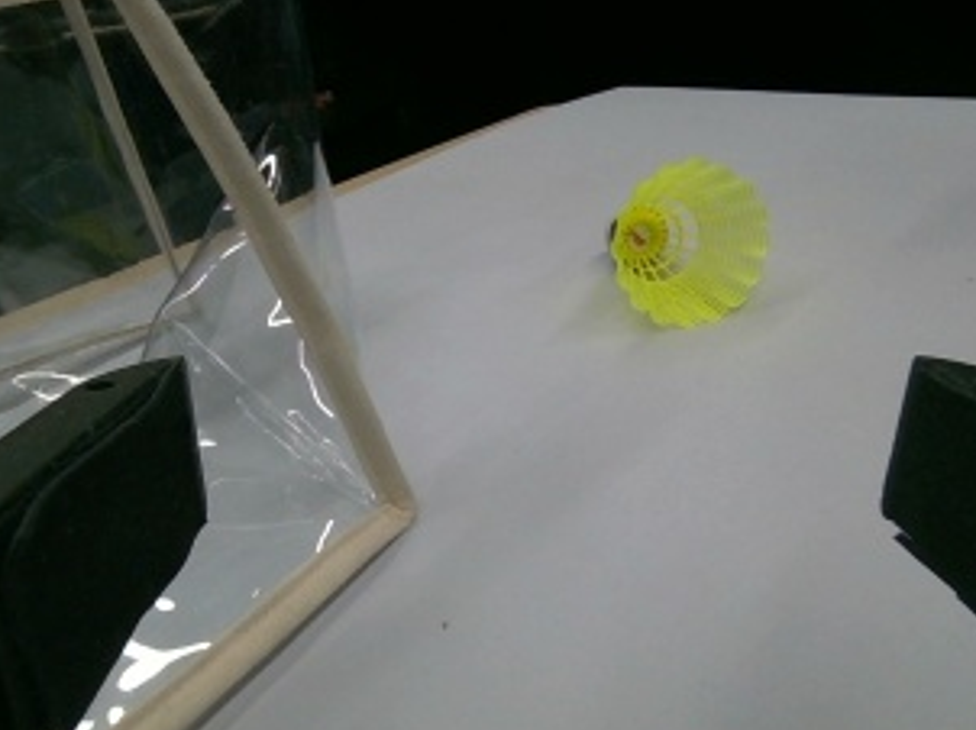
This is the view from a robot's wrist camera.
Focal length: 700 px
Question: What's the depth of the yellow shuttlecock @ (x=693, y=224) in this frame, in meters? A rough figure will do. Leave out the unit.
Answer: 0.29

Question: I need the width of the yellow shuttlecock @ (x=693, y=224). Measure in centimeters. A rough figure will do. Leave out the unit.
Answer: 6

